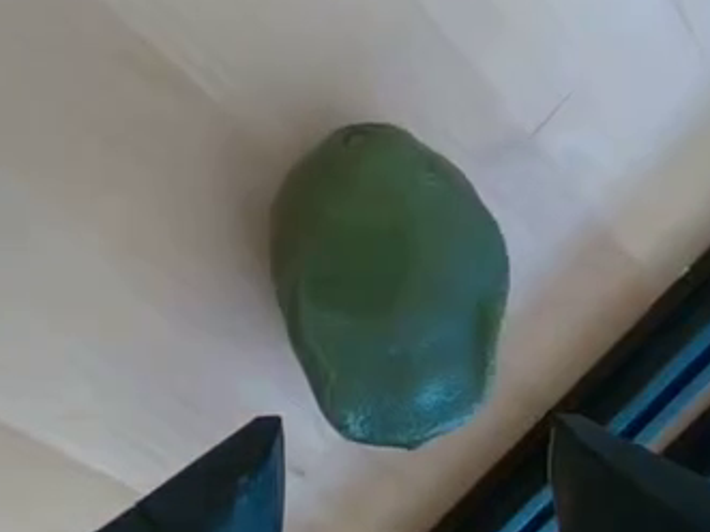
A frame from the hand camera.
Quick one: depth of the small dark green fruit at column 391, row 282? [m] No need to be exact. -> Roughly 0.14 m.
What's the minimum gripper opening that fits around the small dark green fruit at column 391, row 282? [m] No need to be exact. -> I'd estimate 0.05 m.
